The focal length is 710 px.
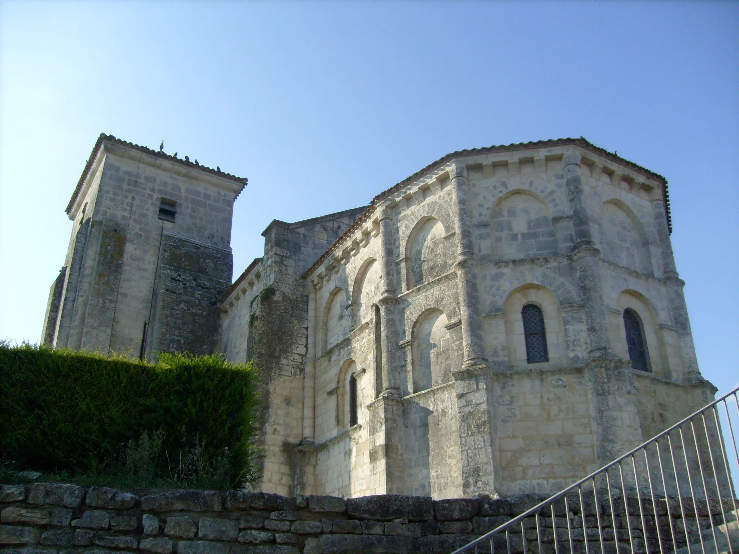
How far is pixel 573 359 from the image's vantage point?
44.3 ft

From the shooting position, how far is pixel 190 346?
23344mm

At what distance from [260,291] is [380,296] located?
5376mm

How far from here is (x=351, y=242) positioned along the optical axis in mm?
18250

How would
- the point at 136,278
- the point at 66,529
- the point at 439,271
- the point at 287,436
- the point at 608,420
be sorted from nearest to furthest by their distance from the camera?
the point at 66,529, the point at 608,420, the point at 439,271, the point at 287,436, the point at 136,278

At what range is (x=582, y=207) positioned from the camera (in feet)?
48.3

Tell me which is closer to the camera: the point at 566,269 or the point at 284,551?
the point at 284,551

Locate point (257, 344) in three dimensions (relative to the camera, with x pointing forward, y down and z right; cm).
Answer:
(1906, 183, -300)

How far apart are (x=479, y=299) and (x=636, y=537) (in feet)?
20.8

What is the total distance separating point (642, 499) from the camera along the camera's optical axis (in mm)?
9273

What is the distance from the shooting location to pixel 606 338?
531 inches

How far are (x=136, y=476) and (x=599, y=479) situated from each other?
7.55 metres

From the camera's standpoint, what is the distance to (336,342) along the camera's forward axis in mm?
18719

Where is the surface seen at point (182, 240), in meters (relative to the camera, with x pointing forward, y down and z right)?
(25.20, -1.30, -6.66)

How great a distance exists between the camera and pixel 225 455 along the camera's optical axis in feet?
35.0

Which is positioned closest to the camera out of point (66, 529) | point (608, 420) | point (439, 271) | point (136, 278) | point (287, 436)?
point (66, 529)

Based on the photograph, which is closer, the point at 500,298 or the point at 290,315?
the point at 500,298

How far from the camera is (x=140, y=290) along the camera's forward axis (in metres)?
23.5

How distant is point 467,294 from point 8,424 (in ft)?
27.8

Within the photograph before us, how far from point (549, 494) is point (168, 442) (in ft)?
18.5

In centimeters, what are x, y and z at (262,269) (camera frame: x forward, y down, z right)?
(2105, -22, -318)

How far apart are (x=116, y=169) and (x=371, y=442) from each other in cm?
1537
